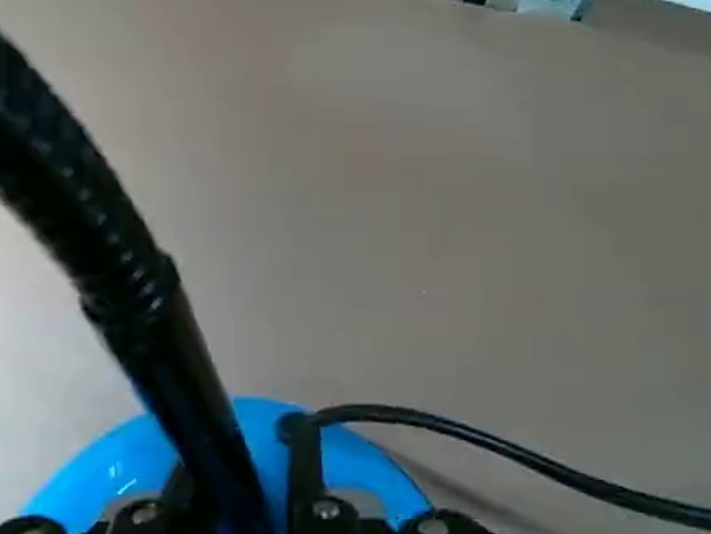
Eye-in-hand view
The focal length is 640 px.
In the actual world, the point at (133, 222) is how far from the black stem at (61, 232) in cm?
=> approximately 0.8 cm
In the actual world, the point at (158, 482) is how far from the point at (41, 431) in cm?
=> approximately 6.0 cm
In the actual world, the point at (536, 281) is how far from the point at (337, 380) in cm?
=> approximately 7.5 cm
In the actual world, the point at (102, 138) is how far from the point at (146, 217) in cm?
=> approximately 5.4 cm
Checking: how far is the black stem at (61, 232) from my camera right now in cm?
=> approximately 5.9 cm
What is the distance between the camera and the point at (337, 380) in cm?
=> approximately 21.1 cm
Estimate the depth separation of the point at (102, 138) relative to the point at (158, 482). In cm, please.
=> approximately 10.0 cm
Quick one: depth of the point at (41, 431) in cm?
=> approximately 20.9 cm
